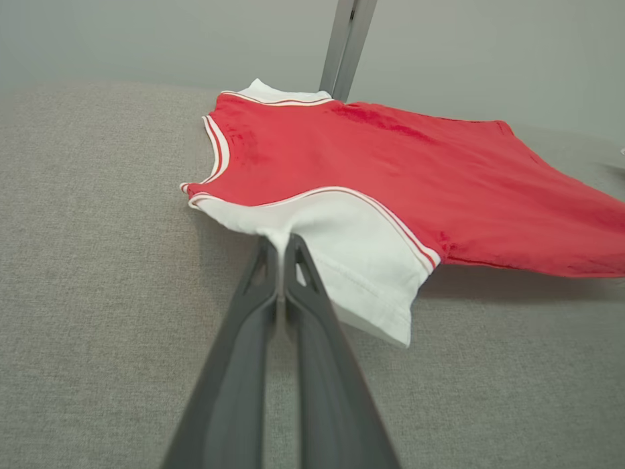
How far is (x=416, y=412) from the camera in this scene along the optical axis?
214 millimetres

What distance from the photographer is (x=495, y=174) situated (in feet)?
1.23

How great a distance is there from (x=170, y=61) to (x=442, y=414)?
0.78 meters

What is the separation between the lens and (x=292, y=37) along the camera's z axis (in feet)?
2.23

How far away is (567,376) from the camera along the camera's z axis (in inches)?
10.07

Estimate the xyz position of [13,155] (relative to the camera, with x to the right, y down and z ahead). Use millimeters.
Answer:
(-286, -76, 270)

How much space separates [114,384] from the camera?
0.585 feet

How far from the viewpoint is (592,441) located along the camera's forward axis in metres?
0.24

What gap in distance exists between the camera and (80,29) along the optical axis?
0.59m

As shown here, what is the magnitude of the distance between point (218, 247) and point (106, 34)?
0.66 meters

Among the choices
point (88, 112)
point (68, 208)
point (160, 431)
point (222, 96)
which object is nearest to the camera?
point (160, 431)

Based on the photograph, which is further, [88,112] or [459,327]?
[88,112]

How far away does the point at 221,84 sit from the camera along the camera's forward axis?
2.363 ft

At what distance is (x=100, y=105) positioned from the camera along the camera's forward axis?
356 mm

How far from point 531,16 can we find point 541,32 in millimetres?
50

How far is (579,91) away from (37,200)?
1142mm

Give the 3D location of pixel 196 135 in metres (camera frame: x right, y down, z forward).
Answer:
(-0.127, -0.109, 0.343)

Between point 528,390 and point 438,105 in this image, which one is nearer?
point 528,390

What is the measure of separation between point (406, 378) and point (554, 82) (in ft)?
3.06

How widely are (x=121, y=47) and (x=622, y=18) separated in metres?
1.11

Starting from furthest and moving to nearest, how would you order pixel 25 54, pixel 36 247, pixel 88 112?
pixel 25 54, pixel 88 112, pixel 36 247

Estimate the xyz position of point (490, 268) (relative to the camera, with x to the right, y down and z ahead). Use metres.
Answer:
(0.154, 0.029, 0.304)

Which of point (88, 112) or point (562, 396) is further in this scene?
point (88, 112)
